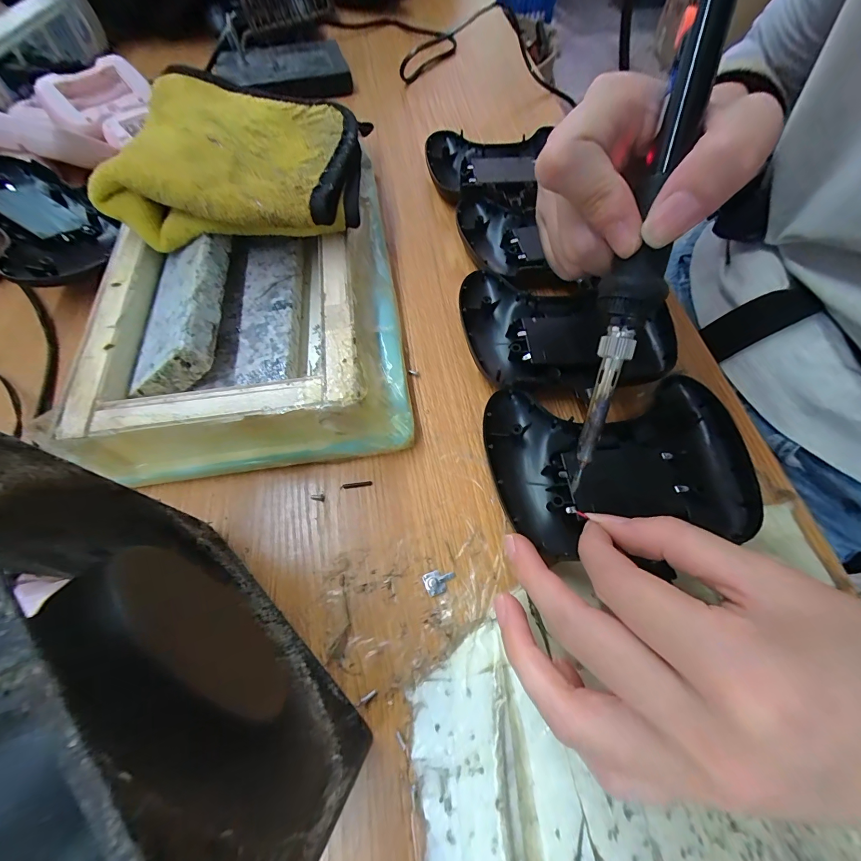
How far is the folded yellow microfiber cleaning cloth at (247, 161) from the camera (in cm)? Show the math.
Edge pixels: (87, 183), (360, 181)
Real size ≈ 17.4 cm
Apparent size = √((360 − 87)² + (183 − 181)²) = 273 px
Focal length ≈ 380 px
Distance from the camera = focal length × real size ÷ apparent size = 380 × 17.4 ÷ 273 = 24.2 cm
